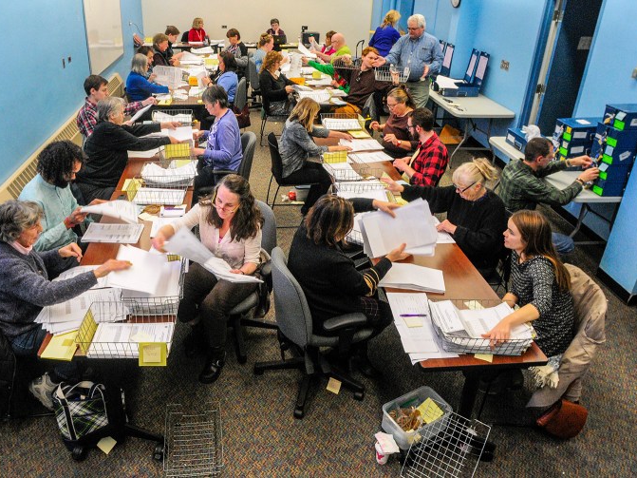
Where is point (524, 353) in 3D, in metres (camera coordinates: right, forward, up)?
(0.93, 2.38, -0.51)

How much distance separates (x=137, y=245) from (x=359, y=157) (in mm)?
2137

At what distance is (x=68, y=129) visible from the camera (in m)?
5.90

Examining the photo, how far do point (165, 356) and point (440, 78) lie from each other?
6.07 m

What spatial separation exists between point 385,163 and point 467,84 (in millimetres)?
3410

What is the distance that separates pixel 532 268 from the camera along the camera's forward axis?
8.80 feet

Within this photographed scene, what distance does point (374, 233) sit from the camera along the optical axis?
299cm

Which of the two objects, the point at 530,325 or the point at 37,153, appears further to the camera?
the point at 37,153

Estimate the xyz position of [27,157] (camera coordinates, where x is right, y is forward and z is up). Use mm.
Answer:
(-2733, 4846, 766)

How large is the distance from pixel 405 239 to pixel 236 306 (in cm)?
106

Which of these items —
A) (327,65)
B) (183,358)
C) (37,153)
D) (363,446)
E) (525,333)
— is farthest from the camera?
(327,65)

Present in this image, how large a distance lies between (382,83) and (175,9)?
7044 mm

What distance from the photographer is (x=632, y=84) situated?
448 centimetres

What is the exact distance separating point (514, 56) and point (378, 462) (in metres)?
5.29

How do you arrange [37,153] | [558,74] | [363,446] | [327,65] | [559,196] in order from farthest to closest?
[327,65] → [558,74] → [37,153] → [559,196] → [363,446]

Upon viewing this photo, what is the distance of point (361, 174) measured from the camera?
13.6 feet

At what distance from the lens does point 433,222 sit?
309 centimetres

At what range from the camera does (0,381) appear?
261 centimetres

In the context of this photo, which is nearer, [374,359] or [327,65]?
[374,359]

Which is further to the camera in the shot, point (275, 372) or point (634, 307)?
point (634, 307)

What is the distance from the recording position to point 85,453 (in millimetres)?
2686

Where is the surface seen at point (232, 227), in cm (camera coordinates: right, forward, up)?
(-50, 301, 7)

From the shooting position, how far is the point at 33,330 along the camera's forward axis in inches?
102
